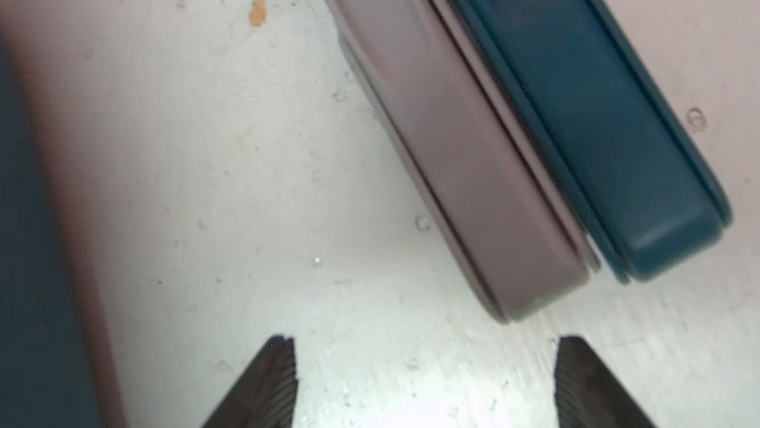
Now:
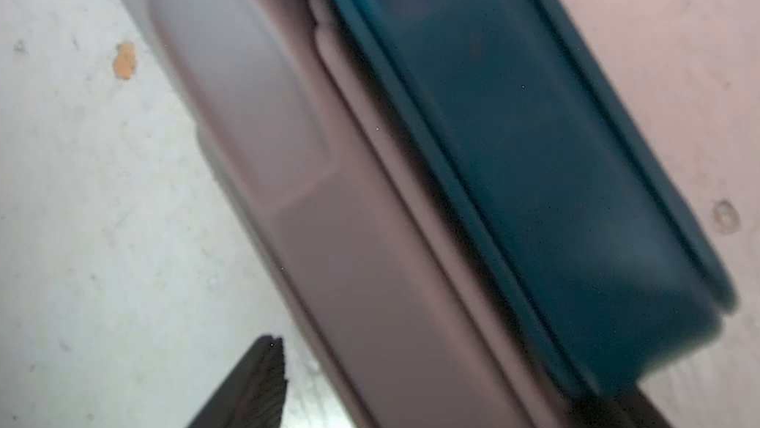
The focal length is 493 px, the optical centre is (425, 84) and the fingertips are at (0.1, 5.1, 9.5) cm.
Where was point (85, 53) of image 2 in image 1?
[229, 7]
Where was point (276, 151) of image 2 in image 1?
[396, 46]
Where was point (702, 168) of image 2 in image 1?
[678, 84]
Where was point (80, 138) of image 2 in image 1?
[222, 69]
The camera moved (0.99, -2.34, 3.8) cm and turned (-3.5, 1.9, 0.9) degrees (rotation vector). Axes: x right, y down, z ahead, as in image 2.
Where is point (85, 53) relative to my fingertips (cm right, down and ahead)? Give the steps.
In image 1: (229, 7)
Lens distortion: small
With the camera's turn undone = (229, 7) rotated by (3.5, -1.9, -0.9) degrees = (206, -22)
Parallax in x = 206 − 85 = 121 px
Pixels from centre = 206 − 425 = -219 px
Depth = (focal length × move right − pixels from centre × move ahead) ÷ parallax = (493 × 0.99 − (-219) × 3.8) ÷ 121 = (488.07 − (-832.2)) ÷ 121 = 1320.27 ÷ 121 = 10.9 cm
Right of the camera = (x − centre x) × depth ÷ focal length = (85 − 425) × 10.9 ÷ 493 = -7.5 cm
Down from the camera = (y − centre y) × depth ÷ focal length = (53 − 84) × 10.9 ÷ 493 = -0.7 cm
Offset = (right, down, depth) − fingertips = (-7.5, -0.7, 10.9) − (0.1, 5.1, 9.5) = (-7.6, -5.8, 1.4) cm
Would the fingertips close on that exact spot? no
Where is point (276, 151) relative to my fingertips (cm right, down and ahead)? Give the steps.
In image 1: (396, 46)
Lens distortion: small
With the camera's turn undone = (396, 46) rotated by (3.5, -1.9, -0.9) degrees = (378, 16)
Parallax in y = 16 − 151 = -135 px
Pixels from centre = 16 − 84 = -68 px
Depth = (focal length × move down − pixels from centre × move ahead) ÷ parallax = (493 × (-2.34) − (-68) × 3.8) ÷ (-135) = (-1153.62 − (-258.4)) ÷ (-135) = -895.22 ÷ (-135) = 6.6 cm
Right of the camera = (x − centre x) × depth ÷ focal length = (276 − 425) × 6.6 ÷ 493 = -2.0 cm
Down from the camera = (y − centre y) × depth ÷ focal length = (151 − 84) × 6.6 ÷ 493 = 0.9 cm
Offset = (right, down, depth) − fingertips = (-2.0, 0.9, 6.6) − (0.1, 5.1, 9.5) = (-2.1, -4.2, -2.9) cm
Would the fingertips close on that exact spot? no
